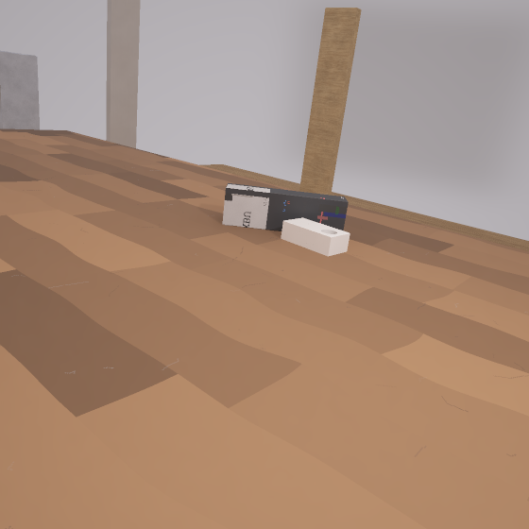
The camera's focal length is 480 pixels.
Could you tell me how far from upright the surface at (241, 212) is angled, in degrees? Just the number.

0

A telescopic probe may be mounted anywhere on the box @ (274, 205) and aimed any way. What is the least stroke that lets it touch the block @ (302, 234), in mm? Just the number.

5

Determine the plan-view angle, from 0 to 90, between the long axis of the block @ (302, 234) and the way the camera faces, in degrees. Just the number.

48

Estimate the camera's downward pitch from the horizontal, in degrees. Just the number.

19

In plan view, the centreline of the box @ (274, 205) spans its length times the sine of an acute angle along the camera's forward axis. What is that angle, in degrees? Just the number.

1

